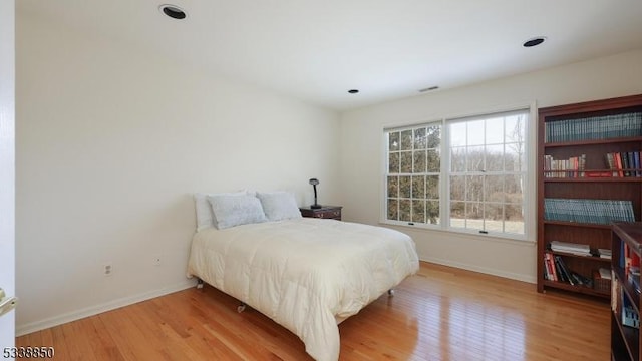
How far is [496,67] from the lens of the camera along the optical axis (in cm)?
306

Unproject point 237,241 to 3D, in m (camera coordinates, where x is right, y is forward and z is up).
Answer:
(-0.75, 2.48, -0.54)

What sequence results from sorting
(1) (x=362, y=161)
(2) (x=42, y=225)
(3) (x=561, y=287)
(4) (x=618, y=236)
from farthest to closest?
(1) (x=362, y=161) > (3) (x=561, y=287) > (2) (x=42, y=225) > (4) (x=618, y=236)

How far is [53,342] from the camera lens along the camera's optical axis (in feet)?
6.59

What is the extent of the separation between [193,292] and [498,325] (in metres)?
2.86

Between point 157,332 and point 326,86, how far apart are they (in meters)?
3.18

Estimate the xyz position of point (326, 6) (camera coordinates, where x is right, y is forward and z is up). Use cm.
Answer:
(4, 201, 126)

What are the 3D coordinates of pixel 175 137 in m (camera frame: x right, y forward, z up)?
(-1.54, 2.94, 0.45)

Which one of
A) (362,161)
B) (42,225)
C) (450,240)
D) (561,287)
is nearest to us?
(42,225)

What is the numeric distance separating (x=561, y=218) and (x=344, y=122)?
3.30m

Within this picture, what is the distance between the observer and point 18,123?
6.84 ft

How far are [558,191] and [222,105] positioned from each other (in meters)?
3.93

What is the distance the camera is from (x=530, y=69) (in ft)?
10.2

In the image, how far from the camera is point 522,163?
330 centimetres

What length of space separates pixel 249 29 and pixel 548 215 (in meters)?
3.47

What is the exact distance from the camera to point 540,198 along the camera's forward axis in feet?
9.64

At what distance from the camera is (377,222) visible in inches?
178

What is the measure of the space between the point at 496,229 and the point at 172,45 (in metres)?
4.14

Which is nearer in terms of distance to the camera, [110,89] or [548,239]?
[110,89]

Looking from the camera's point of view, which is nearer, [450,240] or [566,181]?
[566,181]

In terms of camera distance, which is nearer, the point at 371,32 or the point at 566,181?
the point at 371,32

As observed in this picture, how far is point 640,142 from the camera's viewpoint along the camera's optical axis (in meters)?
2.60

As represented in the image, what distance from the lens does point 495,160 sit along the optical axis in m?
3.50
